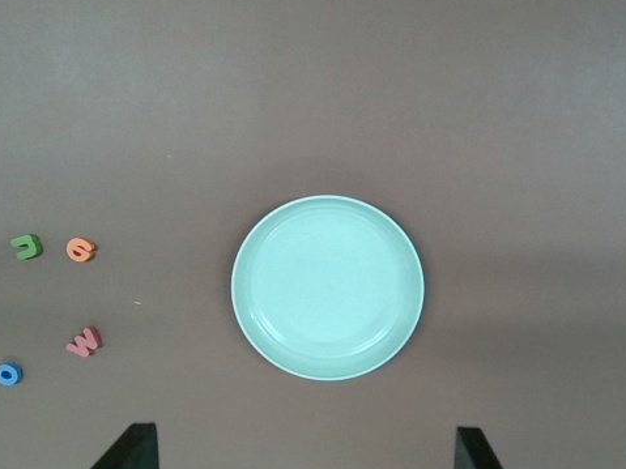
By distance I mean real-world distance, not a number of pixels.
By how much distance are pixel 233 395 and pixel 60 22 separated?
424 mm

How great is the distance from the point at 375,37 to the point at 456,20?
0.263 ft

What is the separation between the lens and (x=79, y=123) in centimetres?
53.3

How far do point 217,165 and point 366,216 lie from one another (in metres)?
0.16

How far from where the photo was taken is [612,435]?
0.55 m

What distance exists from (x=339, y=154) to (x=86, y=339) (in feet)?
1.12

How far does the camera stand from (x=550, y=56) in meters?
0.49

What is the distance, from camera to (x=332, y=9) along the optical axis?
0.50 meters

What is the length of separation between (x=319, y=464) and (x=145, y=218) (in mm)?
341

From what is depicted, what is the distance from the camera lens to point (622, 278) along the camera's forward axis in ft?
1.71

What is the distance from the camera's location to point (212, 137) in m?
0.53

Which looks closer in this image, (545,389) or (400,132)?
(400,132)

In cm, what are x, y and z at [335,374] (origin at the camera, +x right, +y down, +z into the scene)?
(2.4, 15.1, 54.2)

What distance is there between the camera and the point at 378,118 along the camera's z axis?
1.677ft

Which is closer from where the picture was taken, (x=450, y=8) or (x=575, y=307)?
(x=450, y=8)

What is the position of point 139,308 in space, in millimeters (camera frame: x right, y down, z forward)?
(-190, 82, 563)

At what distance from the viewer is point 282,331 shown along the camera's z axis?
0.55m

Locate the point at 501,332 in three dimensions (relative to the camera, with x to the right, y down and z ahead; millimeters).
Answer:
(207, 108, 539)

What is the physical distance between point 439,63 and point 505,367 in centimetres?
33.3

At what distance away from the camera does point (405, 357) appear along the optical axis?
0.55m

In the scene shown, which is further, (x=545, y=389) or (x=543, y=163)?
(x=545, y=389)
